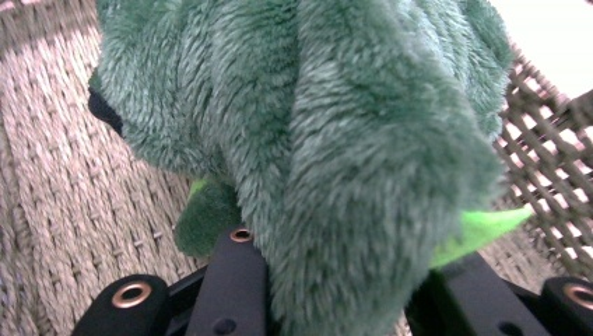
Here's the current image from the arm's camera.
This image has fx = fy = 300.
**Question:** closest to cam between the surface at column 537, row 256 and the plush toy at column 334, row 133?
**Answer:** the plush toy at column 334, row 133

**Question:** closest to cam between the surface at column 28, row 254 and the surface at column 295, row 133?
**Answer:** the surface at column 295, row 133

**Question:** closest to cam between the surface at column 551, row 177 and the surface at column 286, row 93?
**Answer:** the surface at column 286, row 93

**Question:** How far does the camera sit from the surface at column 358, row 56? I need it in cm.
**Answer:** 6.4 cm

